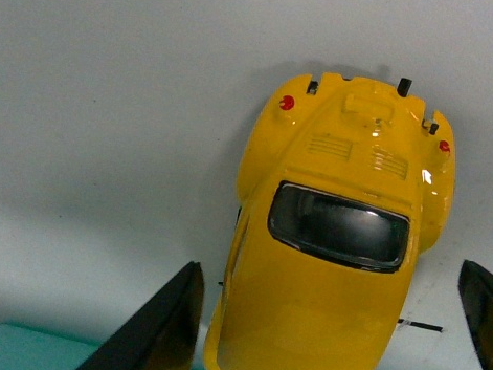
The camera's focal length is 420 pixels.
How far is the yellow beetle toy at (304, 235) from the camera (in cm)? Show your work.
True size ≈ 3.7 cm
Edge pixels: (238, 222), (416, 257)
Apparent size = √((416 − 238)² + (257 − 222)²) = 181 px
Depth = focal length × true size / apparent size = 420 × 3.7 / 181 = 8.6 cm
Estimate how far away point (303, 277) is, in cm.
8.1
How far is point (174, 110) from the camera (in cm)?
10.9
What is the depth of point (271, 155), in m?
0.087
